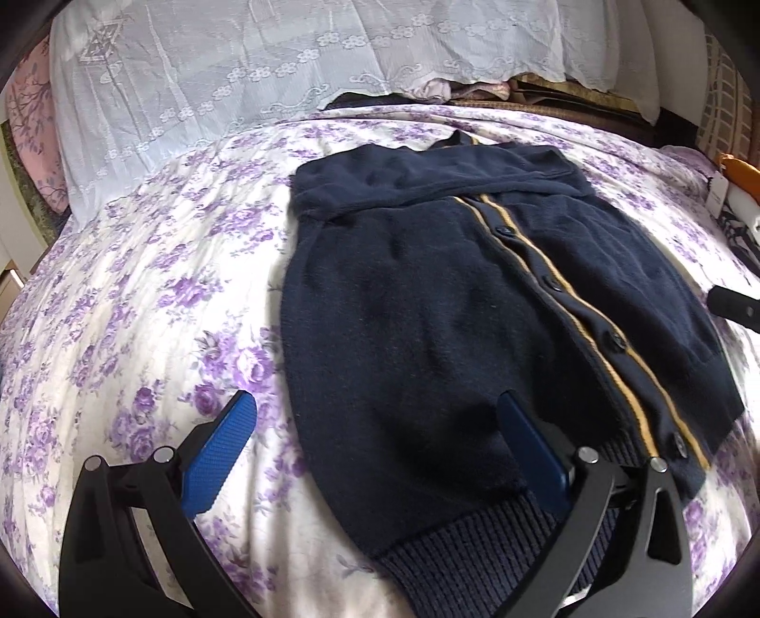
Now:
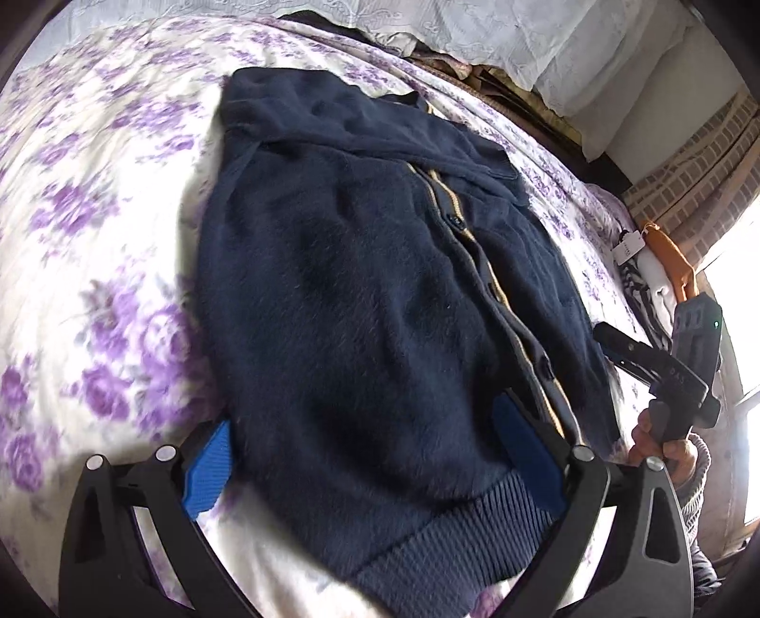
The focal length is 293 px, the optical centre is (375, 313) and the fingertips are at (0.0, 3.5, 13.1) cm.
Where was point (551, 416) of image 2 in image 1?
[622, 390]
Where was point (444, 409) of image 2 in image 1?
[492, 399]
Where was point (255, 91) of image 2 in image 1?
[312, 181]
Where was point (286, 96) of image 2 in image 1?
[338, 178]
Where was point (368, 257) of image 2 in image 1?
[415, 284]
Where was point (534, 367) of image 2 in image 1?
[596, 343]
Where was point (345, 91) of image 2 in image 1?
[391, 155]
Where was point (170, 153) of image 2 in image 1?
[256, 245]
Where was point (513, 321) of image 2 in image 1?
[573, 304]
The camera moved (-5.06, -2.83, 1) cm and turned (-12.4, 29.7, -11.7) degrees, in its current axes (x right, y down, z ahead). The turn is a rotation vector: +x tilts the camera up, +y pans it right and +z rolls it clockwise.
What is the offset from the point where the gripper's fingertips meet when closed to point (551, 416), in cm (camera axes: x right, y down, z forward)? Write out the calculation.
Match in image 1: (622, 390)
Lens distortion: too large to triangulate
Depth: about 12.5 cm
Right of the camera: about 9.2 cm
Down from the camera: about 5.4 cm
Offset = (right, down, depth) - fingertips = (9.2, 5.4, 12.5) - (0.0, 3.5, 13.1) = (9.2, 1.9, -0.6) cm
Between the fingers? no
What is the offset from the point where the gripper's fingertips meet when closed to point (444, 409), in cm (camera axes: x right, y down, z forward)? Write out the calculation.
Match in image 1: (492, 399)
Lens distortion: small
Without the rotation = (492, 399) rotated by (12.4, -29.7, 11.7) degrees = (322, 335)
Disparity in x = 322 - 444 = -122 px
Pixels from centre = 322 - 375 = -53 px
Depth = (focal length * move right - pixels from centre * move ahead) / disparity = (293 * (-5.06) - (-53) * 1) / (-122) = (-1482.58 - (-53)) / (-122) = -1429.58 / (-122) = 11.7 cm
Right of the camera: about 2.9 cm
Down from the camera: about 4.1 cm
Offset = (right, down, depth) - fingertips = (2.9, 4.1, 11.7) - (0.0, 3.5, 13.1) = (2.9, 0.6, -1.4) cm
Between the fingers? maybe
